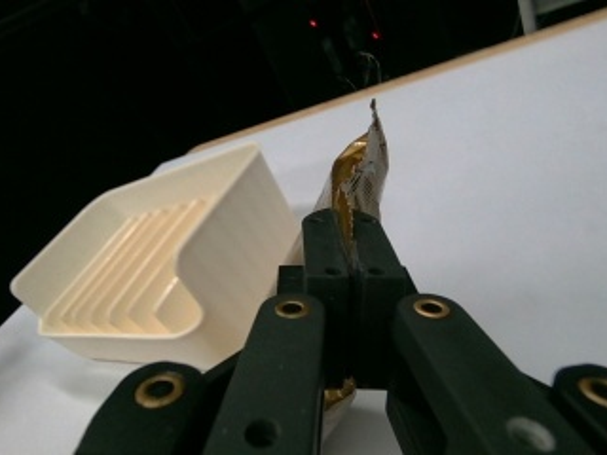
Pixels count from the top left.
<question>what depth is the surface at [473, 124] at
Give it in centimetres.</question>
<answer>34.2 centimetres</answer>
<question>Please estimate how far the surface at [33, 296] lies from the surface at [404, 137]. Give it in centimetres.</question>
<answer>35.9 centimetres</answer>
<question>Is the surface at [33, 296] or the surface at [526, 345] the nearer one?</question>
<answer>The surface at [526, 345]</answer>
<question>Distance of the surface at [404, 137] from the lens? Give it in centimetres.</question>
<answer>38.3 centimetres</answer>
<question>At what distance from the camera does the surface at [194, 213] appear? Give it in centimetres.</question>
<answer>34.1 centimetres</answer>
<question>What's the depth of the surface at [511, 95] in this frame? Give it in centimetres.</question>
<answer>34.6 centimetres</answer>
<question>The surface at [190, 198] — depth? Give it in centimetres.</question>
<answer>35.5 centimetres</answer>
